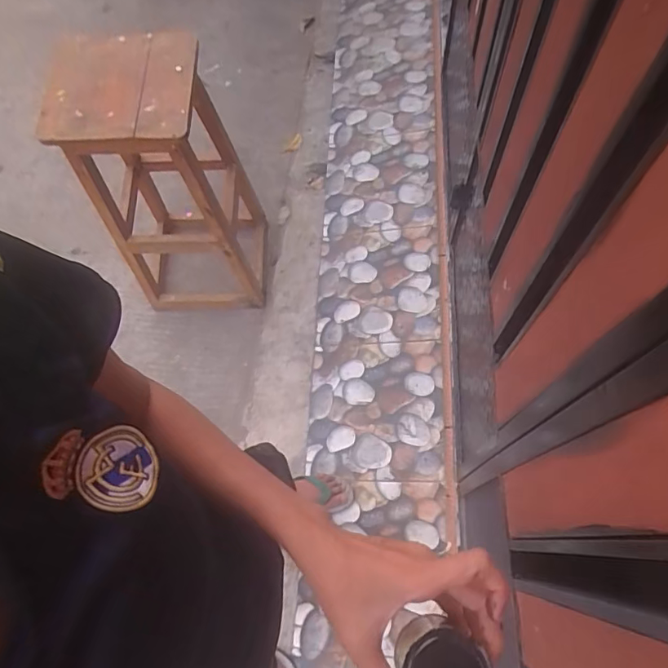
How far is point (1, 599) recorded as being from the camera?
17.6 cm

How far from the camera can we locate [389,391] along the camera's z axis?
138.4cm

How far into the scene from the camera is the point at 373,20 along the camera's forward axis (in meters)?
2.037

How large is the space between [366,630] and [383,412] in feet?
3.515

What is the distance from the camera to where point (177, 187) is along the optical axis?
5.514 feet

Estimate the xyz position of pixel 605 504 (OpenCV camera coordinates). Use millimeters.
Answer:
(239, 150, 419)

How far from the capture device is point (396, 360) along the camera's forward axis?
141.6 cm

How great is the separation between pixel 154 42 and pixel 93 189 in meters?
0.347

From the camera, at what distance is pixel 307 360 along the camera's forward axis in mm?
1484

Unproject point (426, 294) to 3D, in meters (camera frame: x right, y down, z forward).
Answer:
(0.280, -0.118, 1.457)

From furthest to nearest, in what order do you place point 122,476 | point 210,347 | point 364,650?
1. point 210,347
2. point 364,650
3. point 122,476

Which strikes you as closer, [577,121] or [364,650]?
[364,650]

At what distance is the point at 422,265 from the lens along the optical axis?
1.497 m

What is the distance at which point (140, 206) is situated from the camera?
165.7cm

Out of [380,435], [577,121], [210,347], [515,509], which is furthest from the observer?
[210,347]

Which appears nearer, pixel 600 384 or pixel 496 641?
pixel 496 641

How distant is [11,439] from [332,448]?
1.194 m

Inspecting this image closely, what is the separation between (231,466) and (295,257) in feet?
4.371

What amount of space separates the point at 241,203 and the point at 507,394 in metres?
1.101

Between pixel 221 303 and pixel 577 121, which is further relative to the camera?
pixel 221 303

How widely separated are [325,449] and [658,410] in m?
1.070

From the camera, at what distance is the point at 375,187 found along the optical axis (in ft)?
5.469

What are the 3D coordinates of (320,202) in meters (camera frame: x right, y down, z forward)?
(-0.047, -0.473, 1.761)
